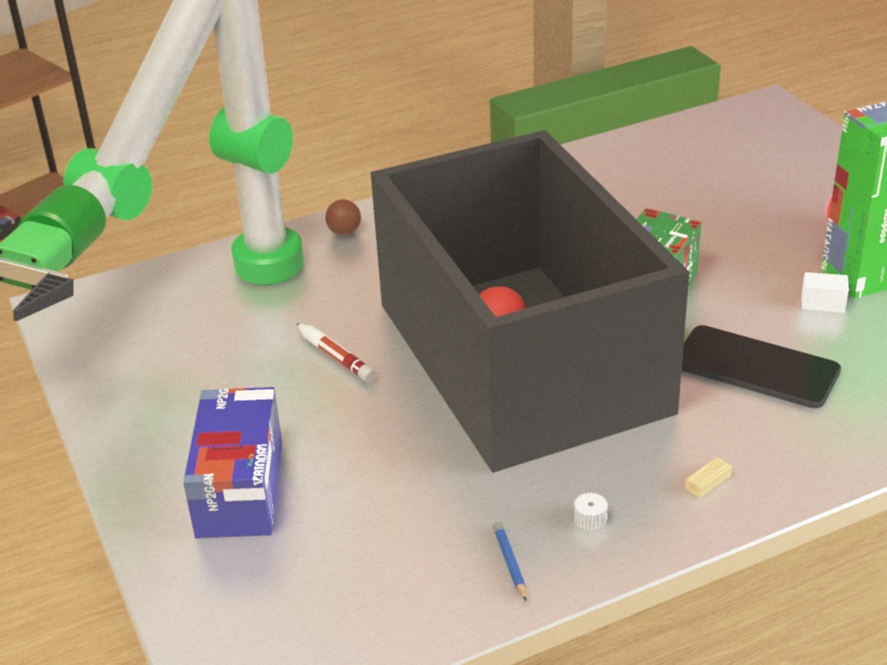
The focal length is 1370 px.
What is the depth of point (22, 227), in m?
1.31
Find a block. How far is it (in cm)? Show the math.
Pixel: (825, 292)
Edges: (802, 290), (847, 294)
Size in pixels = √((847 − 802)² + (294 − 290)²) = 45 px
True size ≈ 4.7 cm
Distance from the camera = focal length × true size ÷ size in pixels = 1370 × 4.7 ÷ 45 = 143.1 cm
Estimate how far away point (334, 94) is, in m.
3.46
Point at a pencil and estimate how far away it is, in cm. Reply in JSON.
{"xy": [510, 558], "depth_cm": 119.1}
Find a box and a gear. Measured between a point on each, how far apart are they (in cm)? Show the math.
Box: pixel (234, 463), depth ≈ 121.2 cm
Gear: pixel (590, 511), depth ≈ 122.0 cm
Offset in the image plane ≈ 31.9 cm
Depth offset = 122.0 − 121.2 = 0.8 cm
Straight-line distance = √(offset in the image plane² + depth offset²) = √(31.9² + 0.8²) = 31.9 cm
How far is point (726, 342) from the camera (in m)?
1.42
